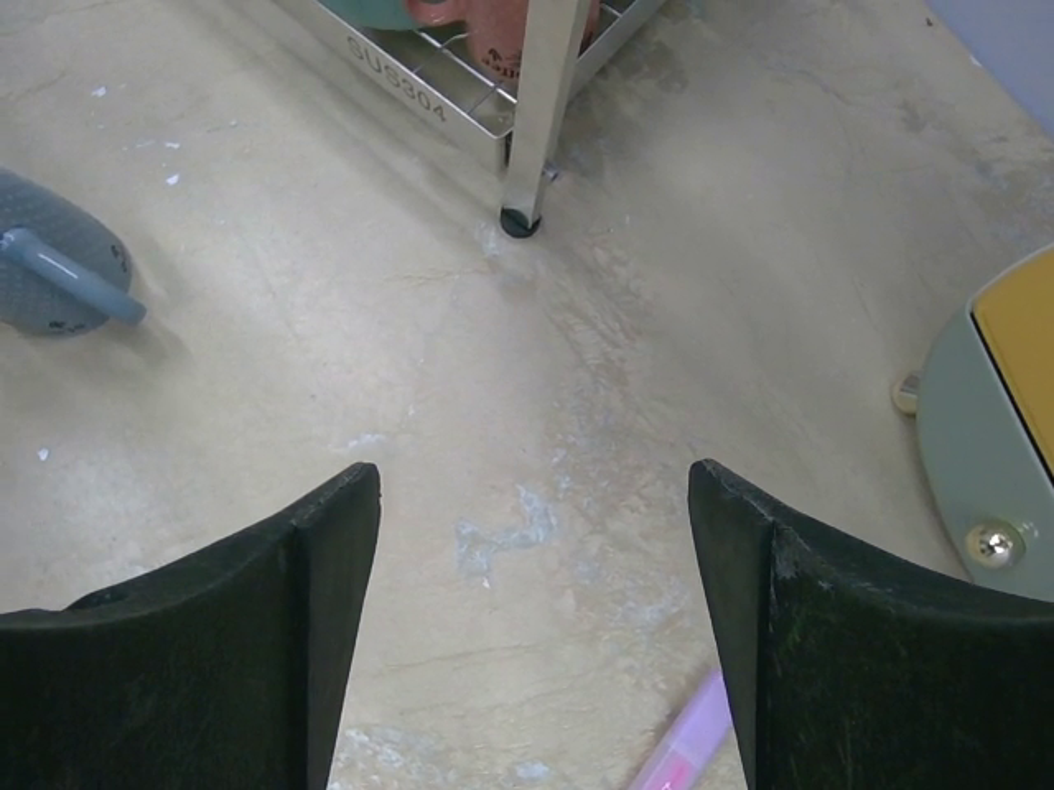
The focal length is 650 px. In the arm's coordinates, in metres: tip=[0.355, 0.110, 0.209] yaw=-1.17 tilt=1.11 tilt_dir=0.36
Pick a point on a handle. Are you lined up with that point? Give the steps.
Handle: at (23, 247)
Going straight down, the gripper lands at: (509, 513)
Error right in the image ≈ -0.212 m
Error up in the image ≈ 0.110 m
Image right, in the arm's axes = (cos(yaw), sin(yaw)) = (cos(-1.17), sin(-1.17)) = (0.390, -0.921)
Image up, in the arm's axes = (-sin(yaw), cos(yaw)) = (0.921, 0.390)
Move = error right * image right + error up * image up = -0.212 * (0.390, -0.921) + 0.110 * (0.921, 0.390) = (0.019, 0.238) m
Goal = tip + move = (0.355, 0.110) + (0.019, 0.238) = (0.374, 0.348) m
Distance to move = sqrt(0.019^2 + 0.238^2) = 0.239 m
Lined up (within 0.02 m)? 0.239 >= 0.02, so no
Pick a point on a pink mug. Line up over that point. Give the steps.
Pink mug: at (503, 56)
Going straight down, the gripper lands at: (509, 513)
Error right in the image ≈ -0.005 m
Error up in the image ≈ 0.221 m
Image right, in the arm's axes = (cos(yaw), sin(yaw)) = (cos(-1.17), sin(-1.17)) = (0.390, -0.921)
Image up, in the arm's axes = (-sin(yaw), cos(yaw)) = (0.921, 0.390)
Move = error right * image right + error up * image up = -0.005 * (0.390, -0.921) + 0.221 * (0.921, 0.390) = (0.202, 0.091) m
Goal = tip + move = (0.355, 0.110) + (0.202, 0.091) = (0.557, 0.201) m
Distance to move = sqrt(0.202^2 + 0.091^2) = 0.222 m
Lined up to begin with (within 0.02 m)? 0.222 >= 0.02, so no
